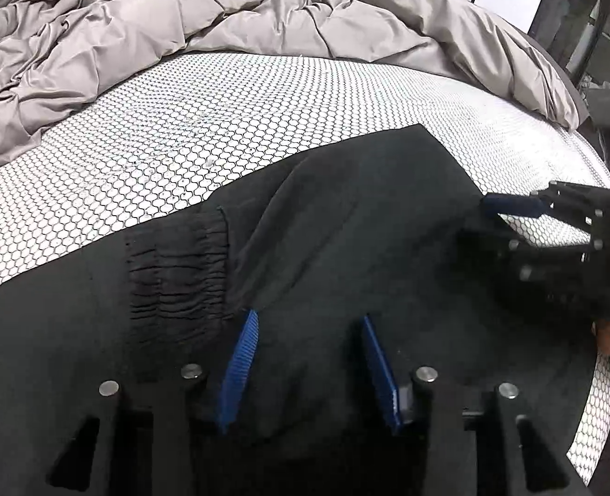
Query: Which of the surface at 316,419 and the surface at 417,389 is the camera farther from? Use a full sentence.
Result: Out of the surface at 316,419 and the surface at 417,389, the one further from the camera is the surface at 316,419.
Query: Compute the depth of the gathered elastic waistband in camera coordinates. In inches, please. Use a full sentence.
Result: The distance from the camera to the gathered elastic waistband comes out to 5.8 inches.
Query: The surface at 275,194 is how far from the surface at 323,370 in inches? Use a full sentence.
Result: A string stretched from the surface at 323,370 to the surface at 275,194 would measure 4.3 inches.
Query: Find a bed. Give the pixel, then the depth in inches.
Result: 176,139, 9.3 inches
